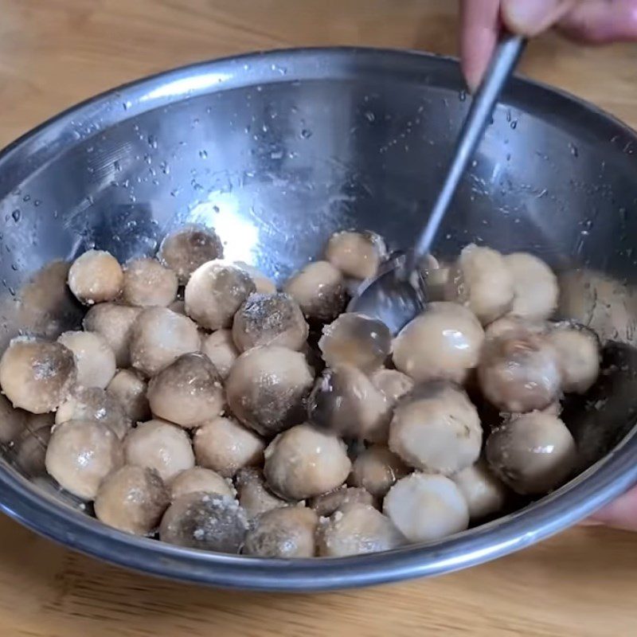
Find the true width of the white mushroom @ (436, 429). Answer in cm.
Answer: 3.5 cm
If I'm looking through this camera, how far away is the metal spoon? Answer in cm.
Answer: 59.1 cm
